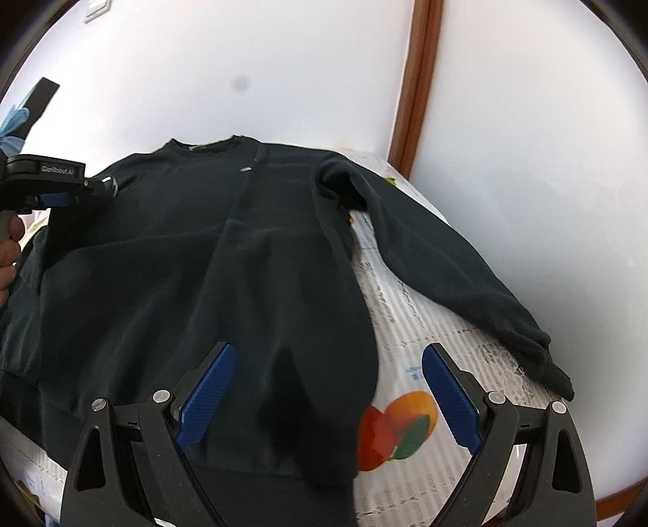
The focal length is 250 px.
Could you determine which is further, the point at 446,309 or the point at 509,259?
the point at 509,259

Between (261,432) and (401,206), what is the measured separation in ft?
1.079

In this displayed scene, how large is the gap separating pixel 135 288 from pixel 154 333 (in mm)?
59

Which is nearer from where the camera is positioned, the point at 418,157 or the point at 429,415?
the point at 429,415

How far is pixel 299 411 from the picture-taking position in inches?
5.28

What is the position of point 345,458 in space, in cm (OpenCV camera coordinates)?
(0.8, 11.1, 11.7)

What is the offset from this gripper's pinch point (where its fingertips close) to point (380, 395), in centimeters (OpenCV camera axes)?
(3.5, 5.5, 3.6)

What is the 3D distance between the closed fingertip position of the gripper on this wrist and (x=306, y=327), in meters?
0.051

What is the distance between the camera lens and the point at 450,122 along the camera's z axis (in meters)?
0.414

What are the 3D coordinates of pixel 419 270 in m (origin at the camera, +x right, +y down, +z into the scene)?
(0.095, -0.001, 0.254)

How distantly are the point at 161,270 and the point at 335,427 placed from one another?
20.2cm

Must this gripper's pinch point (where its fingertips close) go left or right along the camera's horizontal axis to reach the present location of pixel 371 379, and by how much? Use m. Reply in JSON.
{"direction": "right", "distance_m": 0.026}

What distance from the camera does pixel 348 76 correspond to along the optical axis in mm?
443

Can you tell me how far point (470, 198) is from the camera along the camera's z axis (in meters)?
0.408

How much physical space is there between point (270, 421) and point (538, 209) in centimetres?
43.3

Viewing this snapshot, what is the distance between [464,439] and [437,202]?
52.2 cm

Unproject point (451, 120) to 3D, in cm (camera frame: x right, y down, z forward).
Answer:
(25.7, -32.4, 41.2)

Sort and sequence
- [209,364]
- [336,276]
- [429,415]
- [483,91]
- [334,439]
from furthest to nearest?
[483,91], [336,276], [429,415], [334,439], [209,364]

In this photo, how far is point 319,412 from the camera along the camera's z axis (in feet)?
0.442

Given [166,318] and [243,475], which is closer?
[243,475]

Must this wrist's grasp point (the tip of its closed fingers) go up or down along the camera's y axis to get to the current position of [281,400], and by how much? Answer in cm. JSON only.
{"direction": "down", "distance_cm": 4.4}

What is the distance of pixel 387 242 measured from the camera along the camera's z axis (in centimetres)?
26.6

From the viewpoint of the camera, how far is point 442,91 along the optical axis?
409 mm

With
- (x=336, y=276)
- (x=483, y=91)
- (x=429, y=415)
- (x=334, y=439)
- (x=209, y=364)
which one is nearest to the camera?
(x=209, y=364)

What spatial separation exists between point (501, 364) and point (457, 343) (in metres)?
0.056

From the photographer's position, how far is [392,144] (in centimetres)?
57.2

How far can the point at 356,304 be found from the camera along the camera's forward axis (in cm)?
19.4
